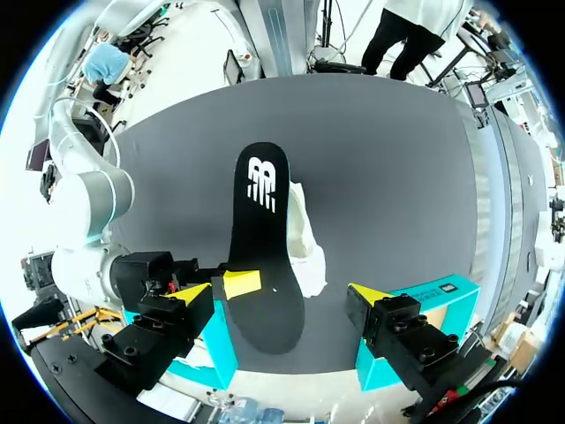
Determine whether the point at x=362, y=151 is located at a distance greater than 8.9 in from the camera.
Yes.
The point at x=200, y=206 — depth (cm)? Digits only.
49.4
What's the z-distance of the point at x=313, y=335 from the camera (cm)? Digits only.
47.3
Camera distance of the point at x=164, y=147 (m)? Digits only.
0.505
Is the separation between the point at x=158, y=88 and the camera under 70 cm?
No.
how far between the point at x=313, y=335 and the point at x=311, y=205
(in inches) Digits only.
15.2
